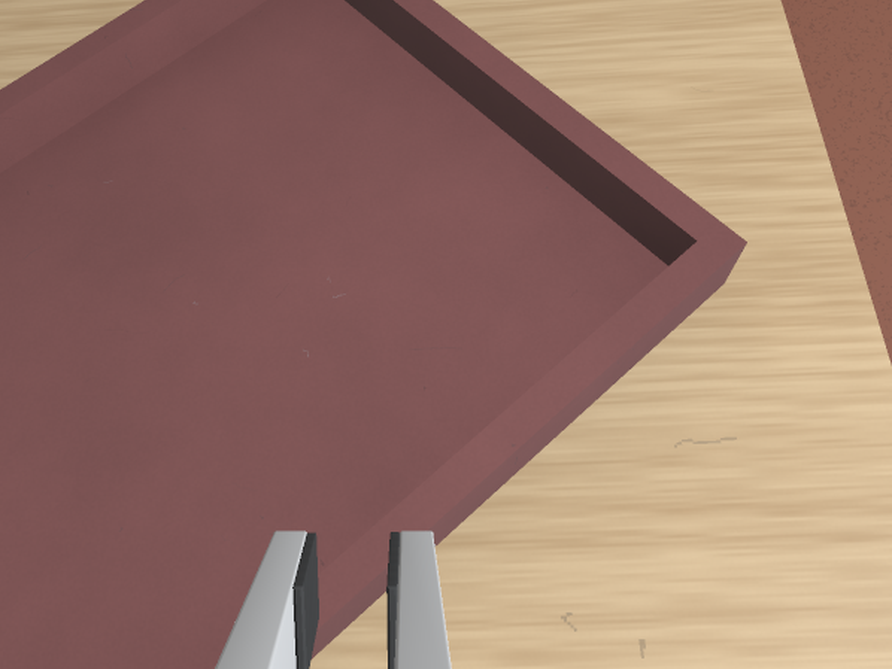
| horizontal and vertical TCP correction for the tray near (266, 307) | 2.7 cm to the left, then 2.4 cm up. |
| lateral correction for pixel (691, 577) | Right. |
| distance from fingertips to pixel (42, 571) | 8.6 cm. |
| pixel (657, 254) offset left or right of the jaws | 6.8 cm to the right. |
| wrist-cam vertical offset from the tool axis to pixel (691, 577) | 2.3 cm down. |
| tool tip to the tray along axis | 8.0 cm. |
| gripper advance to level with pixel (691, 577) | 3.6 cm. |
